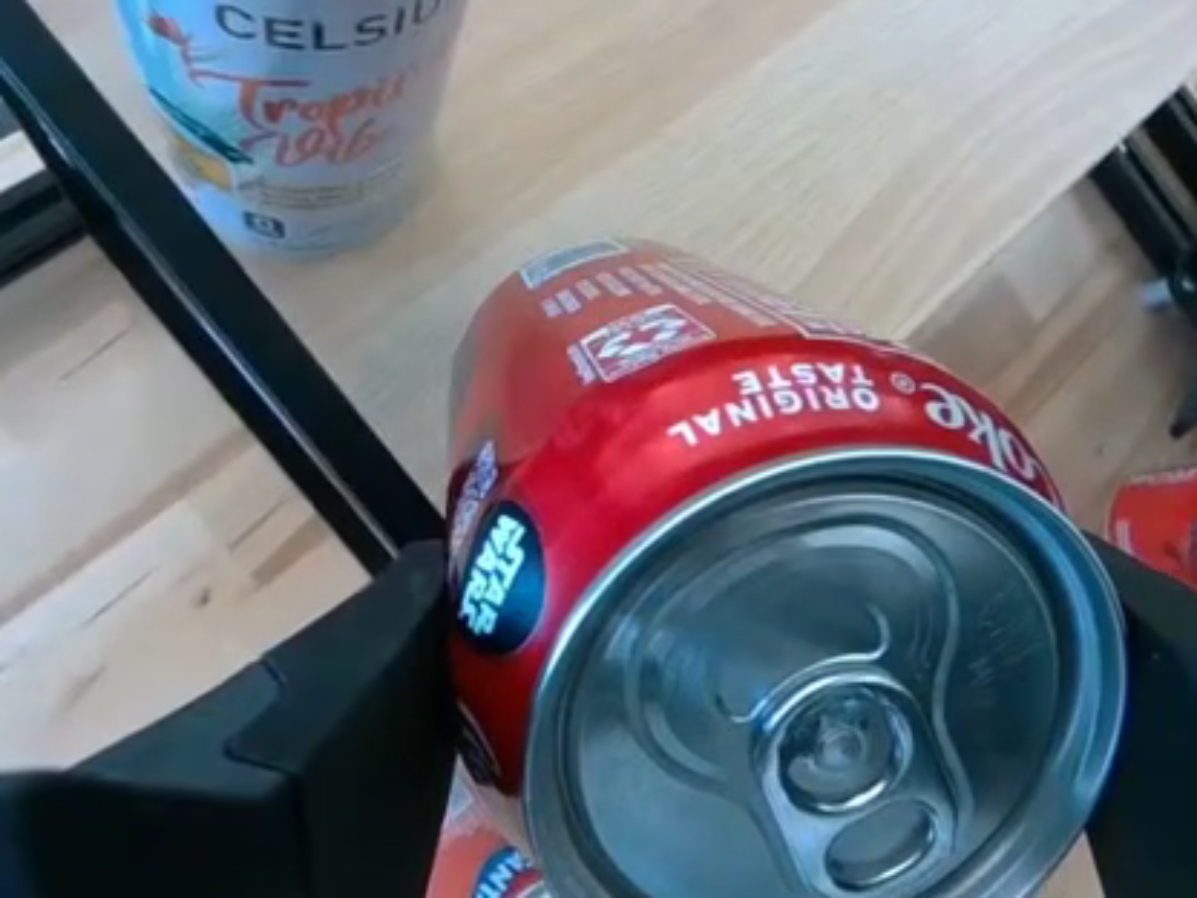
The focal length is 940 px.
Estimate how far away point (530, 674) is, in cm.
7.5
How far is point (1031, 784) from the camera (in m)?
0.085
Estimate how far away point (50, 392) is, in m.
0.327
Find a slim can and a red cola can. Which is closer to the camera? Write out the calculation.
Slim can: at (294, 1), depth ≈ 11.8 cm
Red cola can: at (786, 620), depth ≈ 7.8 cm
Depths: 7.8 < 11.8
Closer: red cola can
